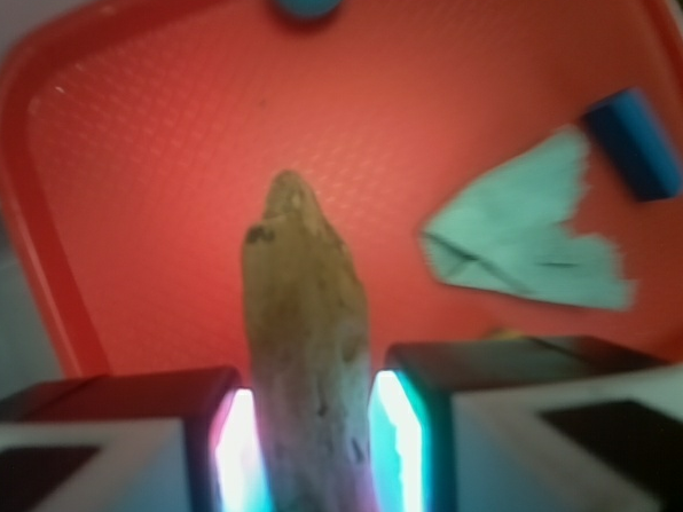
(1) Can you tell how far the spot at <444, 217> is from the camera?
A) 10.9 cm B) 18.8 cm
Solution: B) 18.8 cm
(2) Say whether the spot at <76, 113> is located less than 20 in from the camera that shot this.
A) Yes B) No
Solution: A) Yes
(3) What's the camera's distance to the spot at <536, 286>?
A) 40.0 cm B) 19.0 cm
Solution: B) 19.0 cm
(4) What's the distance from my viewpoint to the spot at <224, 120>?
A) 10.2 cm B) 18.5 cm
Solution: B) 18.5 cm
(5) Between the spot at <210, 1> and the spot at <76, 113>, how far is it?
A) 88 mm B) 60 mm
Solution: A) 88 mm
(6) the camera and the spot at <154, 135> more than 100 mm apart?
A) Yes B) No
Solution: A) Yes
